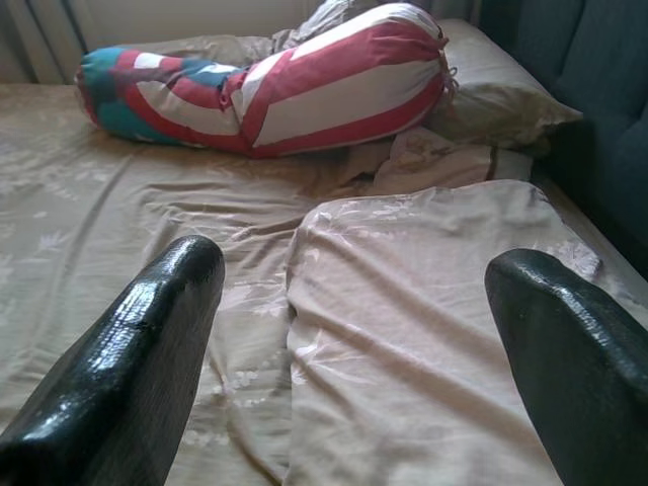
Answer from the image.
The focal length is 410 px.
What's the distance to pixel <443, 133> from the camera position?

about 77.4 cm

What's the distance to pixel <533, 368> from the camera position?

about 8.3 cm

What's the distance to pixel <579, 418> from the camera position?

about 6.8 cm

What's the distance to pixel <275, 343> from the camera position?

about 50.5 cm

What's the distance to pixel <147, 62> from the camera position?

about 92.7 cm

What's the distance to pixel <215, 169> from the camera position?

about 87.0 cm

